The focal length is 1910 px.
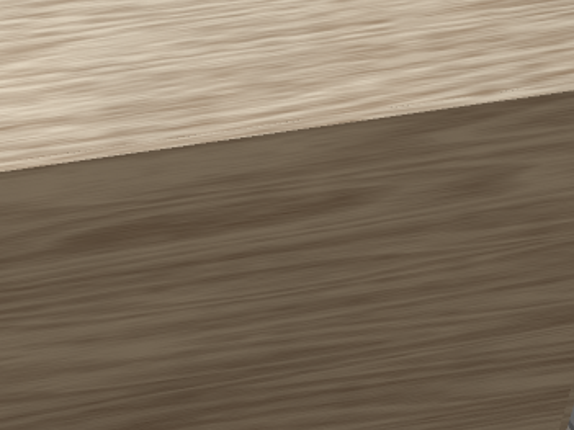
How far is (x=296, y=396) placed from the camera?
85.8cm

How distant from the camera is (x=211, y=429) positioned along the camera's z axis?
86.8cm

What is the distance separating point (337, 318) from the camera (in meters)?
0.810

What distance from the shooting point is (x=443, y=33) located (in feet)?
2.376

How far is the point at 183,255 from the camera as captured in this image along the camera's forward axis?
749 mm
